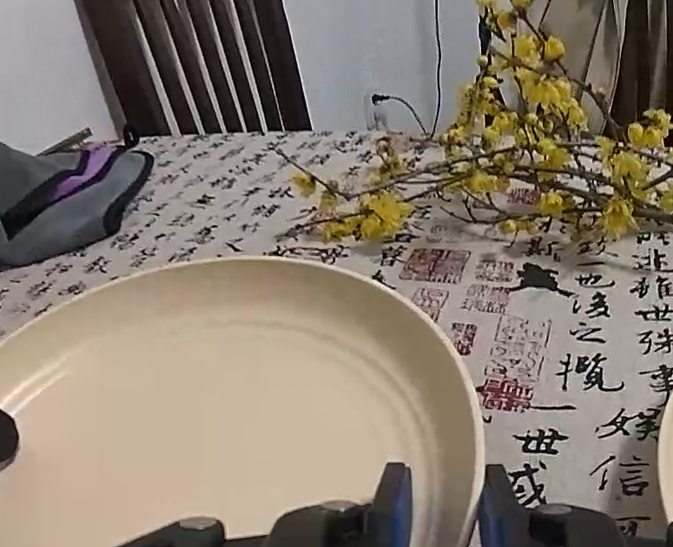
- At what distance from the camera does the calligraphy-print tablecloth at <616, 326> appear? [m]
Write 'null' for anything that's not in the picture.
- 0.304 metres
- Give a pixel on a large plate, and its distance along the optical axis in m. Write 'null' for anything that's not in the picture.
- <216, 395>, 0.204 metres
